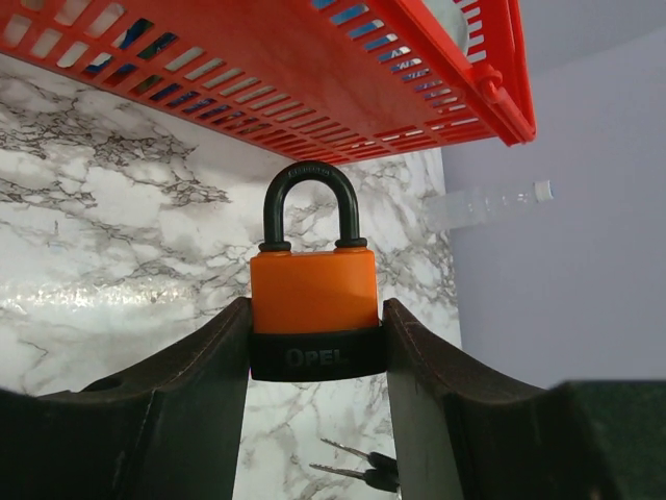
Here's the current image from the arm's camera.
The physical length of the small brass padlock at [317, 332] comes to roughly 0.071 m.
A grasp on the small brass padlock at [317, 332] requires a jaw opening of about 0.040 m.
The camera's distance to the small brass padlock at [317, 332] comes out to 0.128 m.
